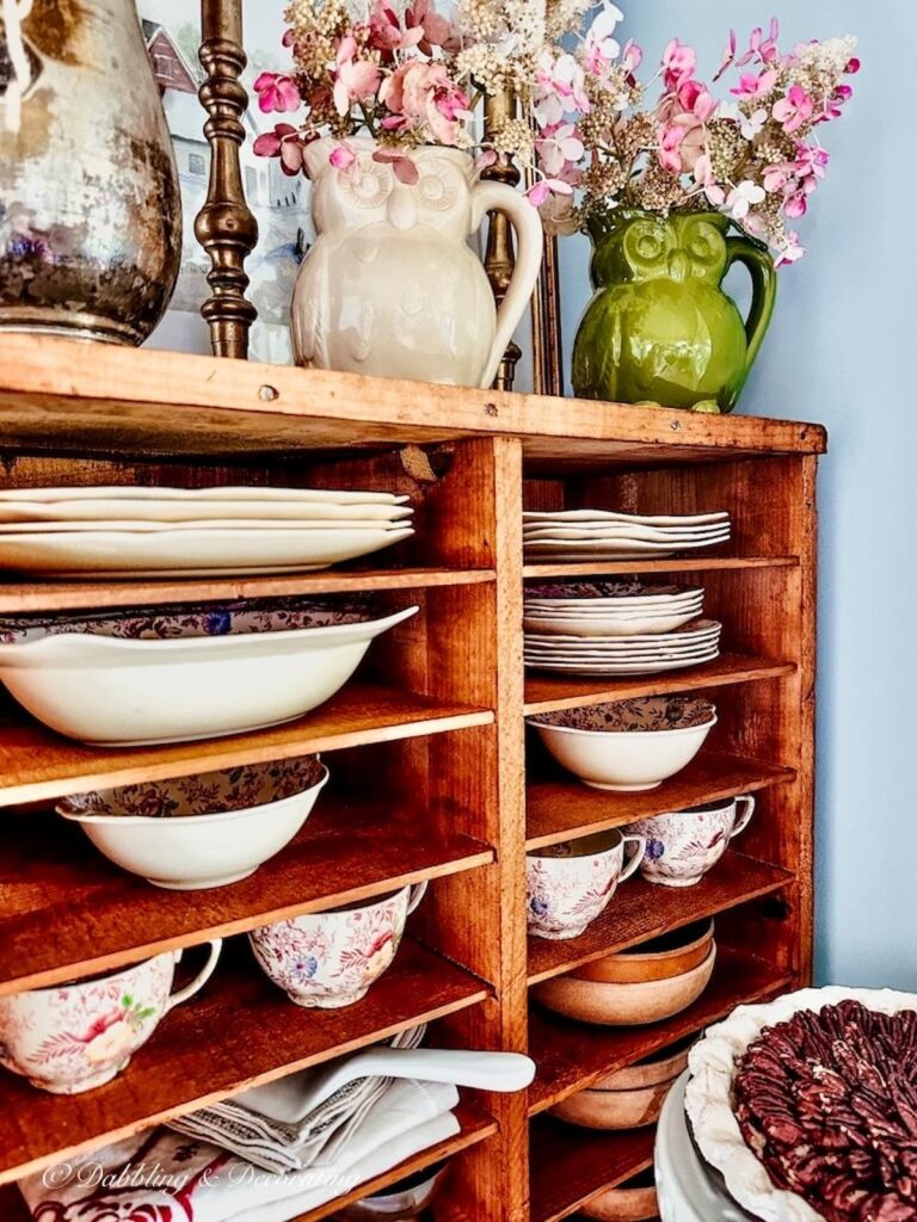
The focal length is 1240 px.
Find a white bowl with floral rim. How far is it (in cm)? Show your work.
Pixel: (201, 821)
Edges: (91, 838), (313, 804)
Apparent span = √((313 - 91)² + (838 - 804)²) = 225 px
True span ≈ 16.0 cm
Distance = focal length · true span / apparent span = 1240 · 16.0 / 225 = 88.2 cm
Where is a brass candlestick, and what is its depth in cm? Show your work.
Pixel: (502, 232)
Edges: (497, 94), (506, 388)
Apparent span = √((506 - 497)² + (388 - 94)²) = 294 px
True span ≈ 28.4 cm
Distance = focal length · true span / apparent span = 1240 · 28.4 / 294 = 119.8 cm
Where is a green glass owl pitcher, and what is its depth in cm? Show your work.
Pixel: (670, 312)
Edges: (635, 402), (707, 214)
Apparent span = √((707 - 635)² + (402 - 214)²) = 201 px
True span ≈ 17.8 cm
Distance = focal length · true span / apparent span = 1240 · 17.8 / 201 = 109.8 cm
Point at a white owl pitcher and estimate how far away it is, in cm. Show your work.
Pixel: (408, 269)
Edges: (355, 142), (455, 384)
Apparent span = √((455 - 355)² + (384 - 142)²) = 262 px
True span ≈ 19.6 cm
Distance = focal length · true span / apparent span = 1240 · 19.6 / 262 = 92.8 cm
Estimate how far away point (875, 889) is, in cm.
120.4
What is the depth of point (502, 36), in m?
0.940
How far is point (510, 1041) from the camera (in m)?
0.974
